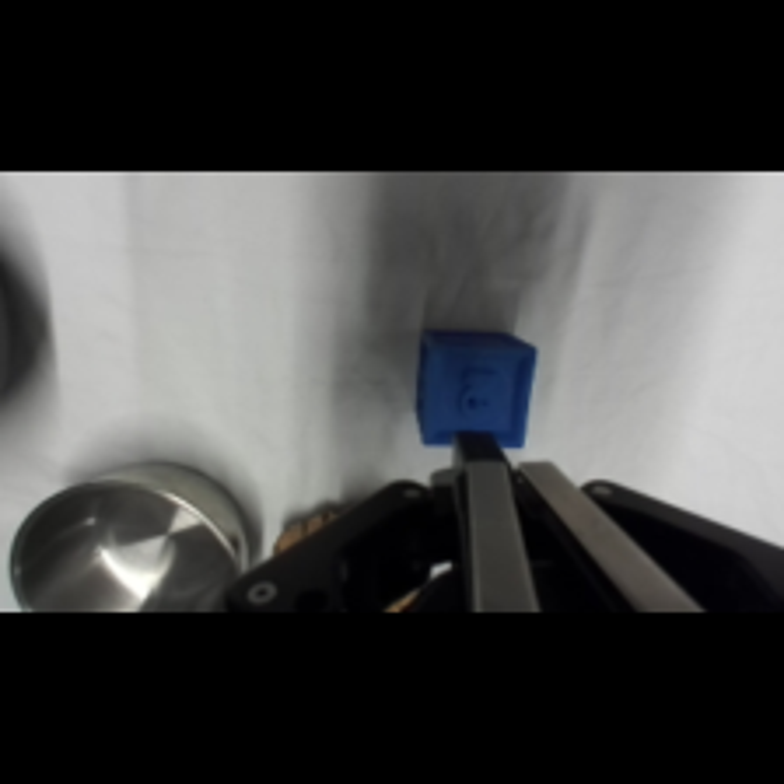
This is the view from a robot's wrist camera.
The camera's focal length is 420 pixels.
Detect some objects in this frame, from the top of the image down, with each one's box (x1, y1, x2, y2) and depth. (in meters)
1. blue cube: [416, 332, 536, 448], 0.218 m
2. silver metal bowl: [10, 466, 248, 612], 0.293 m

